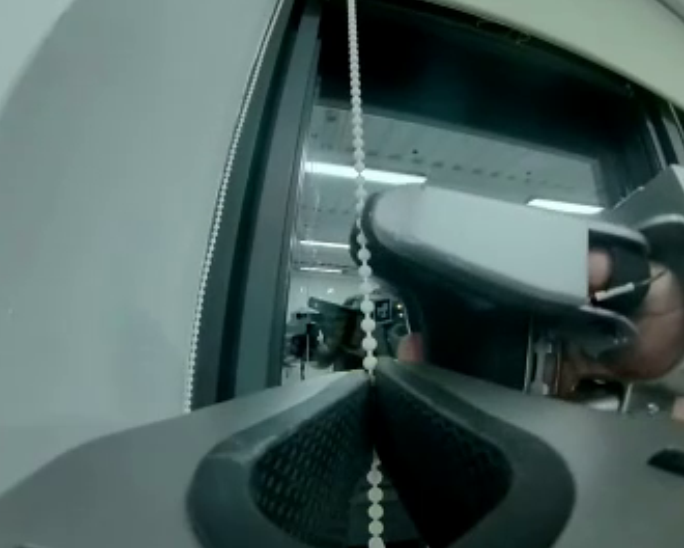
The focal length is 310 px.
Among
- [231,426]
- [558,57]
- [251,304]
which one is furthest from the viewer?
[558,57]

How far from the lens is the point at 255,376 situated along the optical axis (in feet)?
1.008

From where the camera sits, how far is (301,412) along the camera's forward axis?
81mm

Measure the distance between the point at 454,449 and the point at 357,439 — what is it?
38mm

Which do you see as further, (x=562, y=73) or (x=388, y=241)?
(x=562, y=73)

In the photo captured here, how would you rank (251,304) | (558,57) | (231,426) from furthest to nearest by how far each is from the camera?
1. (558,57)
2. (251,304)
3. (231,426)

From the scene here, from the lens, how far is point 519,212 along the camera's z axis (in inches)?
3.45

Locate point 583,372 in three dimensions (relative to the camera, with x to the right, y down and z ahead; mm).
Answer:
(100, 45, 111)

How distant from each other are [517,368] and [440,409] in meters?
0.050

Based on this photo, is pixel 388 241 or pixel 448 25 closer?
pixel 388 241

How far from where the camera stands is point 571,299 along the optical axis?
8.2 centimetres

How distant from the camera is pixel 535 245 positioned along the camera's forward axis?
0.279 ft

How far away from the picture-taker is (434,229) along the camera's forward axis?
9.1 cm

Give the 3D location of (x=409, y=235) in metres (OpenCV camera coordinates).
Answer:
(0.020, -0.011, 0.092)

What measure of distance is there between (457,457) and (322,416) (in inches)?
1.41

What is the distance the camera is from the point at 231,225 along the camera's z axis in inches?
11.41

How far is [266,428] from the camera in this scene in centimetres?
7.0

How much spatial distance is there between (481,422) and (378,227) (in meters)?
0.060

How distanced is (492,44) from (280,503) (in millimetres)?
673

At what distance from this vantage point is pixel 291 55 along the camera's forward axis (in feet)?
1.184

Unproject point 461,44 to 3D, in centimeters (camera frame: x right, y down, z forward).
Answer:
(21.9, -41.6, 45.2)

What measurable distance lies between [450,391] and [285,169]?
0.312 meters

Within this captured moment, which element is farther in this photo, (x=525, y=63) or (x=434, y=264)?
(x=525, y=63)
